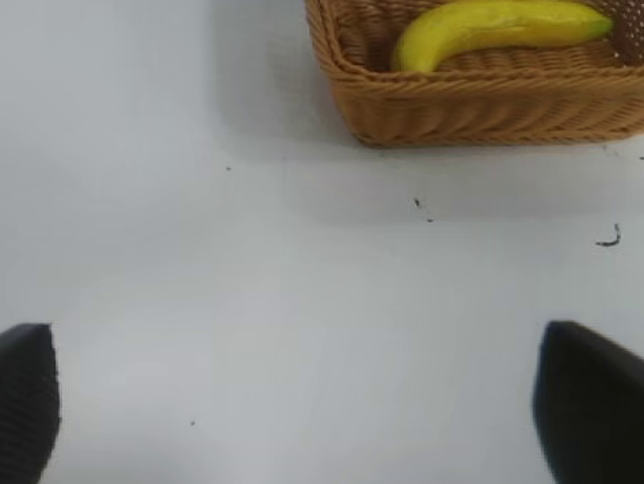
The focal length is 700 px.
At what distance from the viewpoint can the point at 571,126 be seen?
1.284 feet

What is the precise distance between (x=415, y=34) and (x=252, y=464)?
0.252 m

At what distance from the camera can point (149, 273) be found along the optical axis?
1.113ft

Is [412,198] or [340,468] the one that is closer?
[340,468]

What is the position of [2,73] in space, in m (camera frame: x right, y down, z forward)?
(-0.187, -0.098, 0.406)

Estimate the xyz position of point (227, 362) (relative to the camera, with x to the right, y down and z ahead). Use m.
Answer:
(-0.043, 0.054, 0.317)

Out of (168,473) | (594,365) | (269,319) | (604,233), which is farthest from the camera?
(604,233)

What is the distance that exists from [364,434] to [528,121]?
189 millimetres

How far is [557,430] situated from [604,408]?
0.017 meters

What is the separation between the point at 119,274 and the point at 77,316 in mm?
28

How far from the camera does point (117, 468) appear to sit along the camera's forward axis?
11.29 inches

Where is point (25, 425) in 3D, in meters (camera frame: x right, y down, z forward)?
(-0.047, 0.029, 0.111)

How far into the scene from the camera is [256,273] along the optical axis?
1.130 feet

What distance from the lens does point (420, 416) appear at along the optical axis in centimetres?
31.0

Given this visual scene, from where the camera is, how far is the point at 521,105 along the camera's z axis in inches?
13.97

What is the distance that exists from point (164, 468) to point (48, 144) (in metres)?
0.192

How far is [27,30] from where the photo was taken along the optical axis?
16.89 inches

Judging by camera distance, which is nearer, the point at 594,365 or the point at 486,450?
the point at 594,365

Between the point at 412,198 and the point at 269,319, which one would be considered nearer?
the point at 269,319

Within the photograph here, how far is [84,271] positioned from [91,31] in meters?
0.178

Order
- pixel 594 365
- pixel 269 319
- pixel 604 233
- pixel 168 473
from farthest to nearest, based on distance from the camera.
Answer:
pixel 604 233, pixel 269 319, pixel 168 473, pixel 594 365

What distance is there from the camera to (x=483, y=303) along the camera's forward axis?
34.6cm

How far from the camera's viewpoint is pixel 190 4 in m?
0.458
